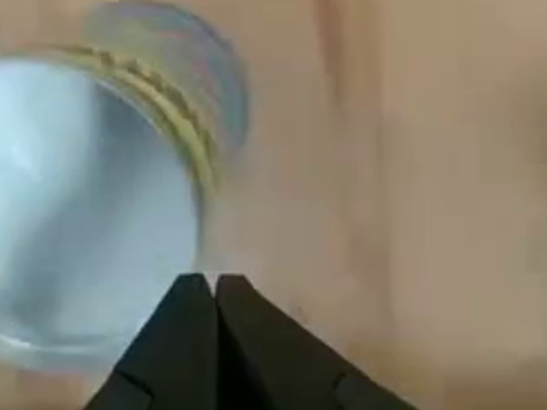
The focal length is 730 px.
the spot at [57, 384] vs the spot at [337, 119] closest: the spot at [337, 119]
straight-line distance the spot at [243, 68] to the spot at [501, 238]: 9.2 centimeters
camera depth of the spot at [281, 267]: 23.8 centimeters
